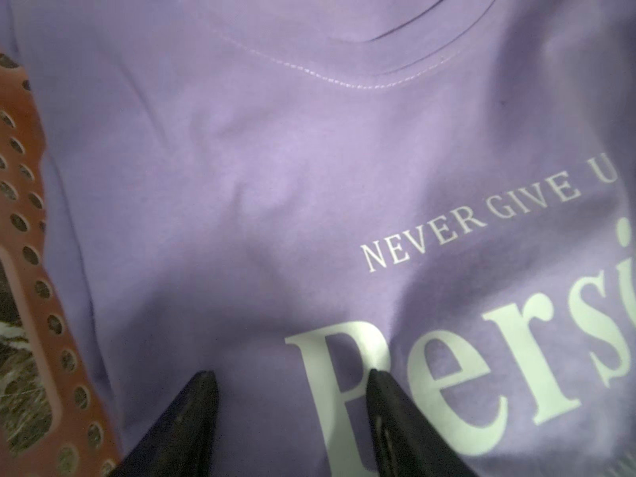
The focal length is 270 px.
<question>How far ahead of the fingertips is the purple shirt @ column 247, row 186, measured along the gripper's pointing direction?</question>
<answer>Close to 3.7cm.</answer>
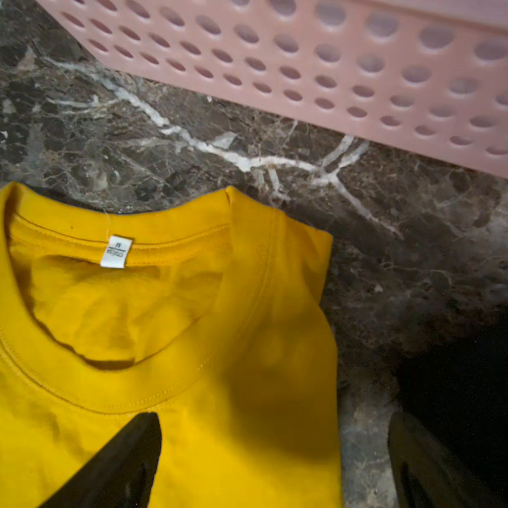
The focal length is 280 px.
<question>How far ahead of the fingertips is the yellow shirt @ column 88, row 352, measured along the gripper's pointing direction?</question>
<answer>Close to 4.7cm.</answer>
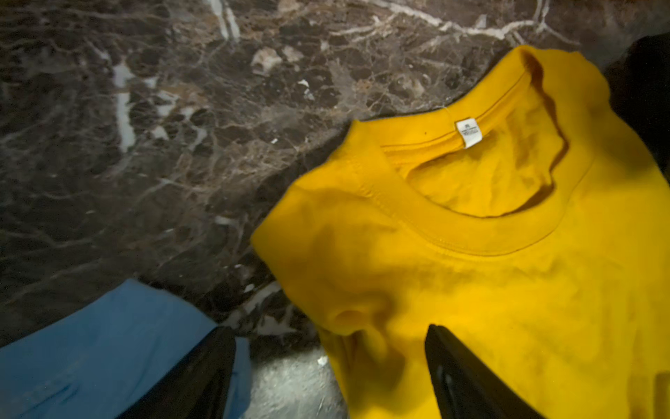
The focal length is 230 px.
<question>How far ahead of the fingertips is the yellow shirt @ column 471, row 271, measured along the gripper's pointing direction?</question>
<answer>Close to 3.9cm.</answer>
